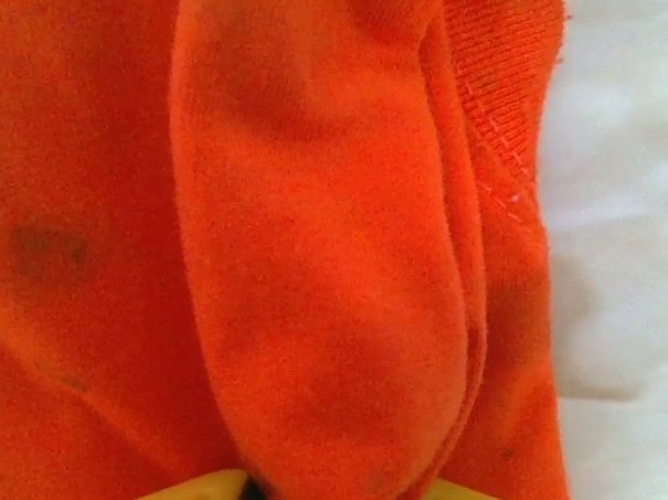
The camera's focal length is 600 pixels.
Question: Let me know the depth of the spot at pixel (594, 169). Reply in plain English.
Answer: Relative to the camera, the spot at pixel (594, 169) sits at a depth of 9.4 centimeters.

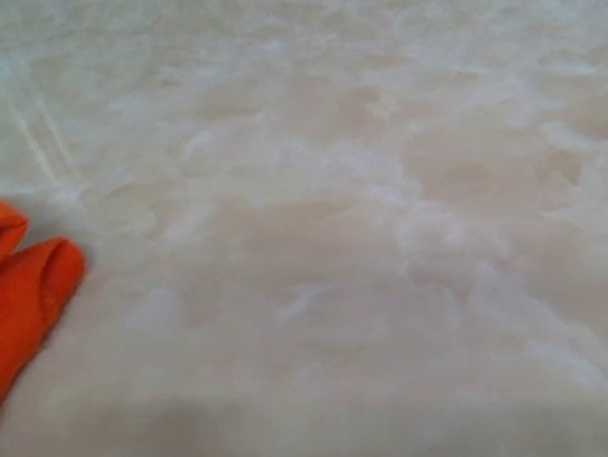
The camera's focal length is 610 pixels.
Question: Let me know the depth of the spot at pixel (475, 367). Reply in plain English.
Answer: Relative to the camera, the spot at pixel (475, 367) sits at a depth of 17.6 centimeters.

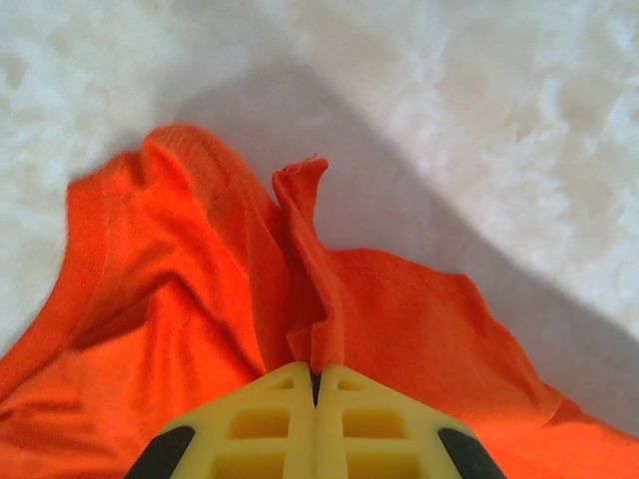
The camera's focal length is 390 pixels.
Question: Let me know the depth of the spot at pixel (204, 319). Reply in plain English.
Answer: Relative to the camera, the spot at pixel (204, 319) sits at a depth of 19.8 centimeters.

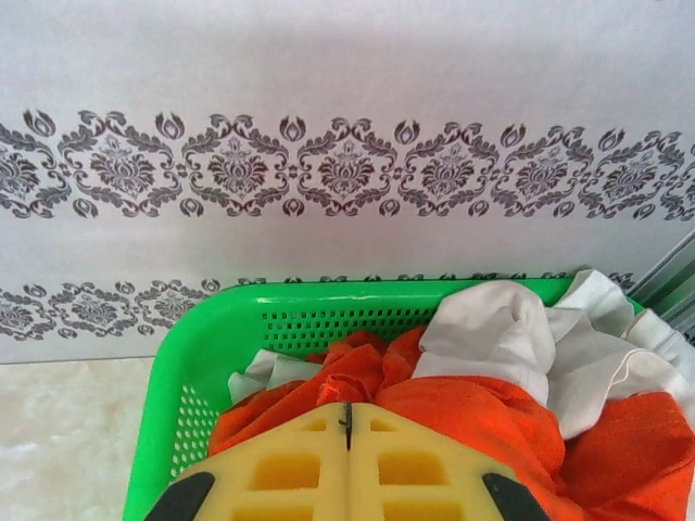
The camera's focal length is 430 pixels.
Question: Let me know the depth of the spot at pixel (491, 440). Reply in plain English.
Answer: Relative to the camera, the spot at pixel (491, 440) sits at a depth of 20.1 centimeters.

